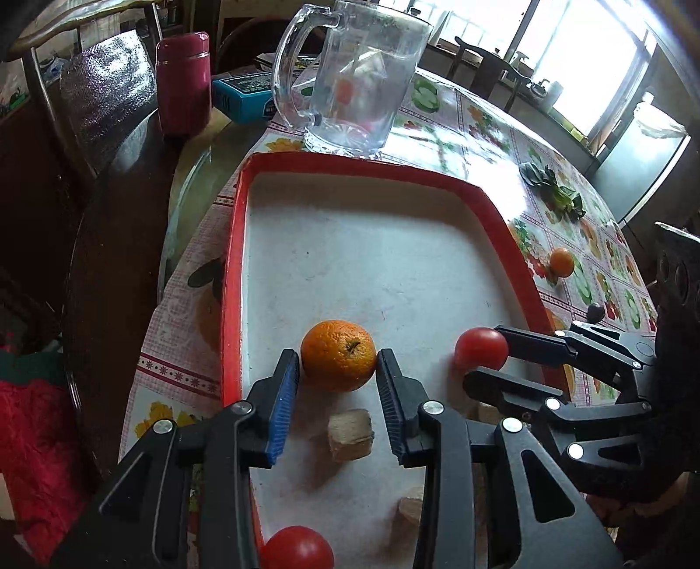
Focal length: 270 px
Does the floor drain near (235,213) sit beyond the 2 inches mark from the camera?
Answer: not in this picture
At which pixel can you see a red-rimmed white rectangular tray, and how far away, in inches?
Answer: (230,280), 4.6 inches
